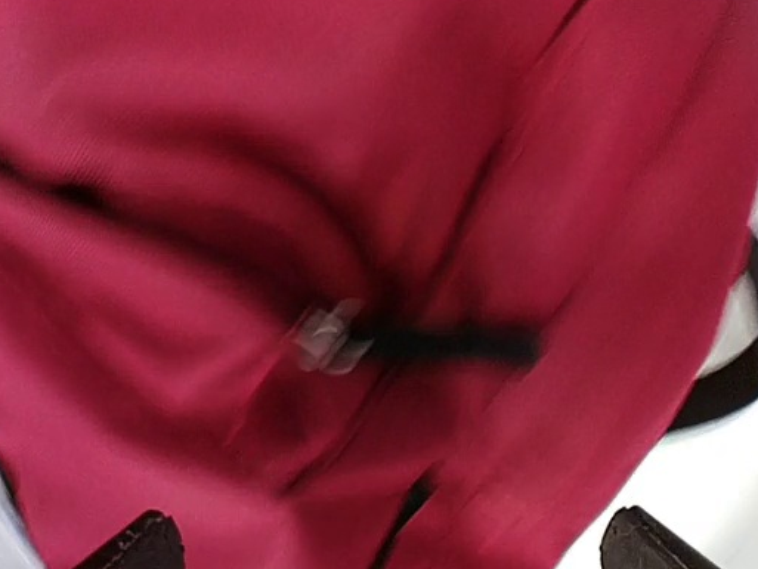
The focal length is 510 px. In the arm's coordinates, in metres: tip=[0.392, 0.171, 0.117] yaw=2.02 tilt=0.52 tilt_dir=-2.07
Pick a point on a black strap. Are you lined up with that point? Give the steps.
Black strap: at (733, 374)
Spot straight below the gripper: (492, 396)
Error right in the picture ~ 0.100 m
Error up in the picture ~ 0.013 m
Picture right, in the arm's axes = (cos(yaw), sin(yaw)) = (cos(2.02), sin(2.02)) = (-0.434, 0.901)
Picture up, in the arm's axes = (-sin(yaw), cos(yaw)) = (-0.901, -0.434)
Move = error right * picture right + error up * picture up = 0.100 * (-0.434, 0.901) + 0.013 * (-0.901, -0.434) = (-0.055, 0.084) m
New position = tip + move = (0.392, 0.171) + (-0.055, 0.084) = (0.337, 0.255) m
Length of the move = sqrt((-0.055)**2 + 0.084**2) = 0.100 m
Lined up (within 0.02 m)? 0.100 >= 0.02, so no
